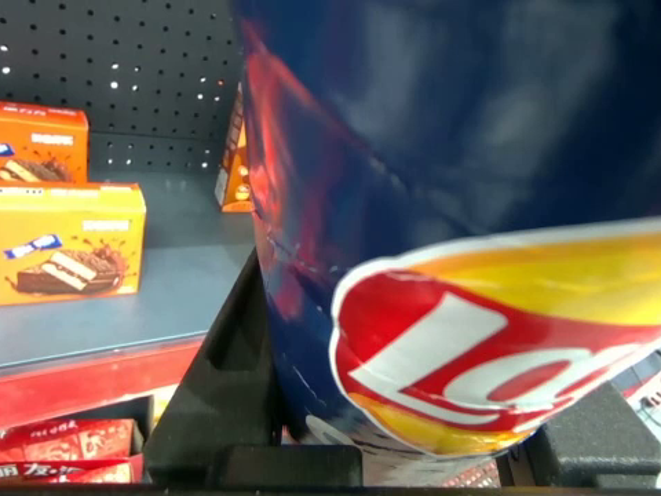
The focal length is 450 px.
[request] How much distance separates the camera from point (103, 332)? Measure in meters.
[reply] Looks like 0.403 m.
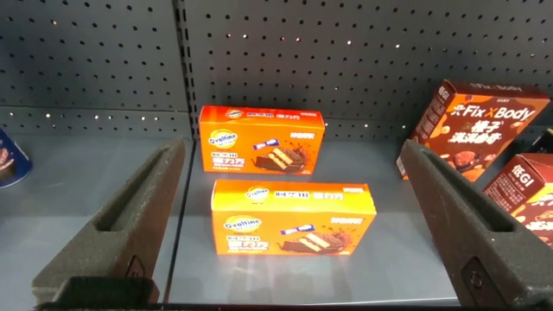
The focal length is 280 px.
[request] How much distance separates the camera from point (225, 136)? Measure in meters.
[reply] Looks like 0.410 m.
